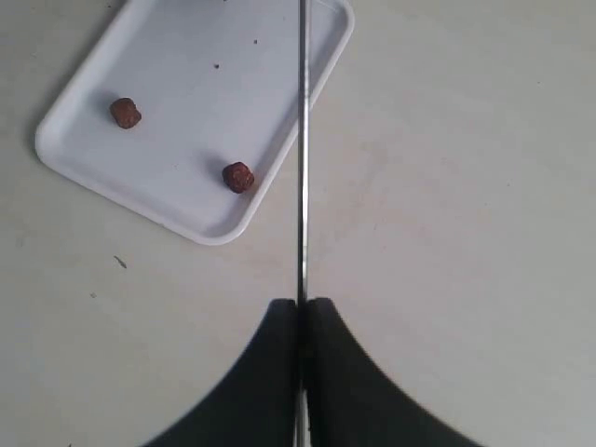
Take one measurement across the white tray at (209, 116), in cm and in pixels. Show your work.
Actual span ~ 19.4 cm
Edge pixels: (98, 45), (291, 145)
Span in the image = sqrt((291 - 98)**2 + (145 - 45)**2) = 217 px
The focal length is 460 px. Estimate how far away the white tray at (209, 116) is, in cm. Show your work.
Depth = focal length * actual span / span in the image = 460 * 19.4 / 217 = 41.1 cm
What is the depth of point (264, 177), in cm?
38.7
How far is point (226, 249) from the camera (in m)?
0.378
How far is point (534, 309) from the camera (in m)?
0.374
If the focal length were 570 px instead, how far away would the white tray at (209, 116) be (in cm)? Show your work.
Depth = focal length * actual span / span in the image = 570 * 19.4 / 217 = 51.0 cm
